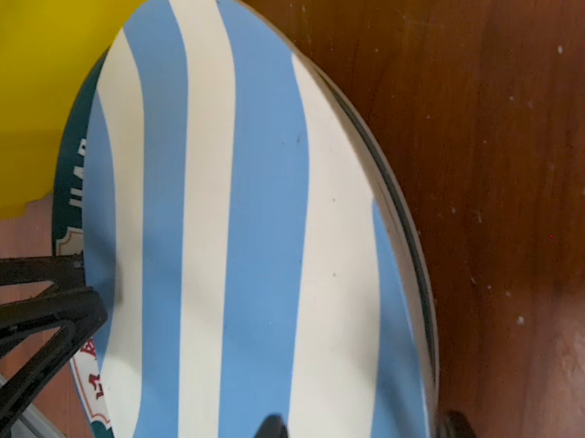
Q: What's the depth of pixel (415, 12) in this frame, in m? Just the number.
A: 0.15
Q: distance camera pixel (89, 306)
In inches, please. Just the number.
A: 9
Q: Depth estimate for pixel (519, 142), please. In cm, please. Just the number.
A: 13
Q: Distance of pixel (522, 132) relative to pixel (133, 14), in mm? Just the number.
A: 134
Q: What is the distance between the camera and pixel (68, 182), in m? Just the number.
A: 0.25
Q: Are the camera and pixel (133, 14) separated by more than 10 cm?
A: yes
